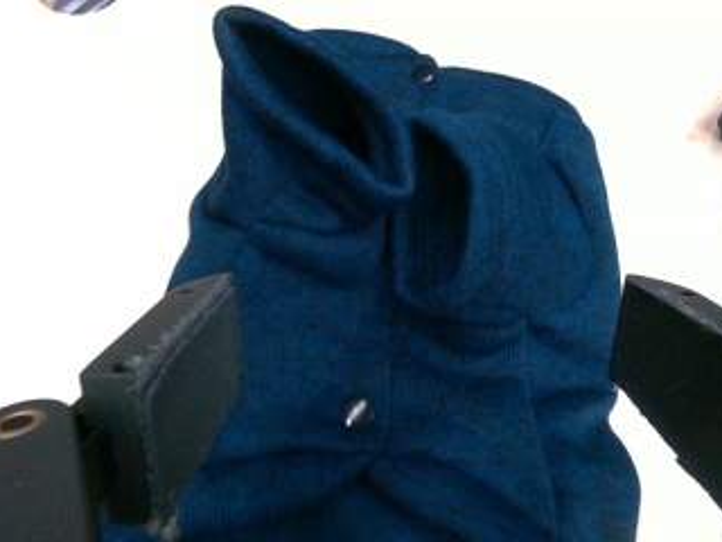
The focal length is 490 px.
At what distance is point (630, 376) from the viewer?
0.299ft

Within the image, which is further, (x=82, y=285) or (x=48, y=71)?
(x=48, y=71)

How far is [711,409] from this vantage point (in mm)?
72

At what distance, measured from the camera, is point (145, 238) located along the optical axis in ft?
0.75

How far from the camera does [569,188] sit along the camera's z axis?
204mm

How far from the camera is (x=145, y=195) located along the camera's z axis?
23.5 centimetres

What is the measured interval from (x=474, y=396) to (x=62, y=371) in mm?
167

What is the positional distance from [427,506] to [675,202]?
0.20 metres

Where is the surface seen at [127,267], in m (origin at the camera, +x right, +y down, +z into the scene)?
(-0.104, -0.002, 0.222)

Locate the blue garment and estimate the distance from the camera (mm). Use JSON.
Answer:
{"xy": [402, 328], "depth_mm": 188}

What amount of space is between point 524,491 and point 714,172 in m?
0.21

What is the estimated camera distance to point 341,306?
0.19m

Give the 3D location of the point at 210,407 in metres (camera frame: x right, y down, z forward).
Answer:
(-0.026, 0.024, 0.086)

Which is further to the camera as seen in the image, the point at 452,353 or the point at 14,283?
the point at 14,283

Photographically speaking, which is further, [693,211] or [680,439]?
[693,211]

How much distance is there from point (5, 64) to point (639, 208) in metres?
0.34

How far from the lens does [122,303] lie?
0.709 ft

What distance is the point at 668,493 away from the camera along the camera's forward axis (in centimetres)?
19.6
